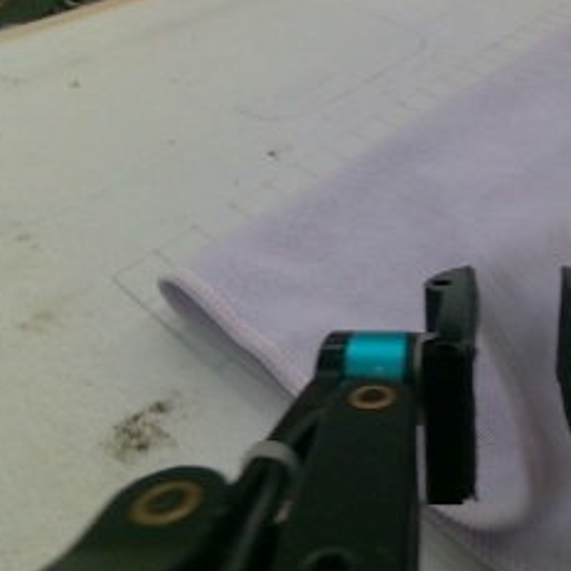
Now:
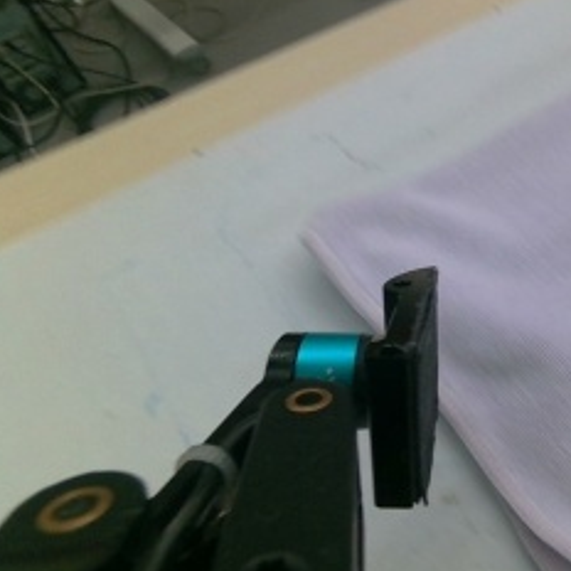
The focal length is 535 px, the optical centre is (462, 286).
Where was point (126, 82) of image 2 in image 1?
out of view
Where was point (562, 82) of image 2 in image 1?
[201, 27]
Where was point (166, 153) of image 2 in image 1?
out of view
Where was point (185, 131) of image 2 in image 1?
out of view
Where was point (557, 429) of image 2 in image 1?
[125, 192]
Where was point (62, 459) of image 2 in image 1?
out of view
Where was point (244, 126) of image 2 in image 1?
out of view
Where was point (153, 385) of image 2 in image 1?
out of view
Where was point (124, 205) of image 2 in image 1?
out of view
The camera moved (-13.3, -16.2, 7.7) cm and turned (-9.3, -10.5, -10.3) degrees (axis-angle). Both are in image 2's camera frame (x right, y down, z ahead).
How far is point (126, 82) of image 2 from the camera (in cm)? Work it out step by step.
Match in image 1: out of view, so can't triangulate
Depth by eye: about 127.4 cm
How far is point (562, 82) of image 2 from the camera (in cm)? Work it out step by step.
Match in image 1: (201, 27)
Lens distortion: small
Corrected for the turn = (201, 27) rotated by (9.3, 10.5, 10.3) degrees = (352, -106)
Disparity in x = 352 - 562 = -210 px
Pixels from centre = 352 - 462 = -110 px
Depth = (focal length * move right - pixels from centre * move ahead) / disparity = (535 * (-13.3) - (-110) * 7.7) / (-210) = (-7115.5 - (-847)) / (-210) = -6268.5 / (-210) = 29.9 cm
